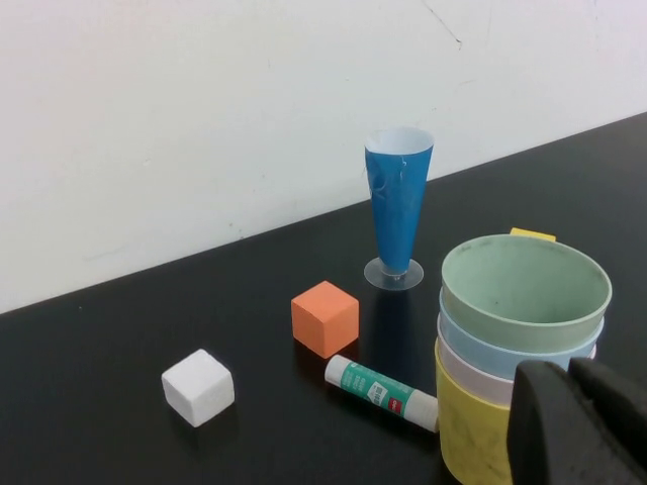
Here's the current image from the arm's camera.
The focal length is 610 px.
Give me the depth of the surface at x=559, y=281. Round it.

I'd estimate 32 centimeters.

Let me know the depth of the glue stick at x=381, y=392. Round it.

40 centimeters from the camera.

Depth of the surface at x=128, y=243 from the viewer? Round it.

Its depth is about 57 centimeters.

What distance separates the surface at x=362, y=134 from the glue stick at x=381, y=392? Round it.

My estimate is 33 centimeters.

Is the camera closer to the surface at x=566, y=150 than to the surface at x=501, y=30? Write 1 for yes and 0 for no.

0

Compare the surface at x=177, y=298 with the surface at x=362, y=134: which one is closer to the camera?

Pretty sure it's the surface at x=177, y=298.

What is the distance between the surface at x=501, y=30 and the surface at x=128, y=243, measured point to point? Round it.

It comes to 46 centimeters.

